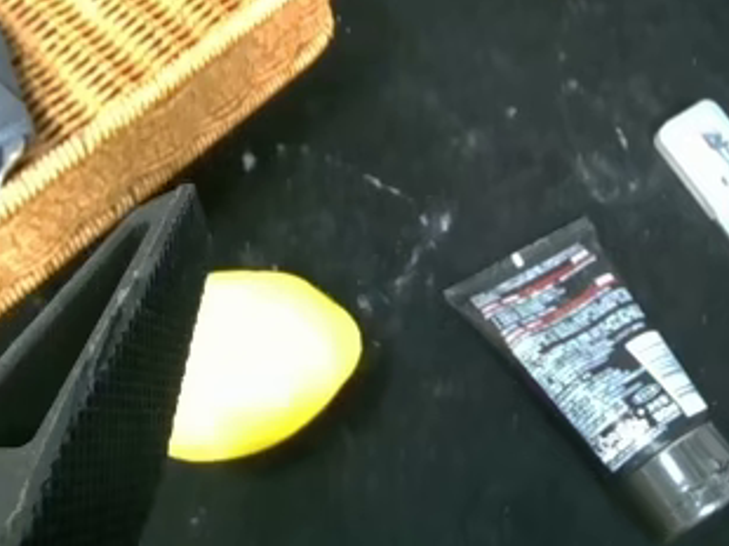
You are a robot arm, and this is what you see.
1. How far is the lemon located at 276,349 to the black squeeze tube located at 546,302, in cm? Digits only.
12.1
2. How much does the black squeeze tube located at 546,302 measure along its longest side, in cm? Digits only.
12.9
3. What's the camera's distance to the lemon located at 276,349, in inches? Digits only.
10.2
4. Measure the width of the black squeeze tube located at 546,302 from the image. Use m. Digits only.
0.052
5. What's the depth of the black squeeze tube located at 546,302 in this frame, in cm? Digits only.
32.2
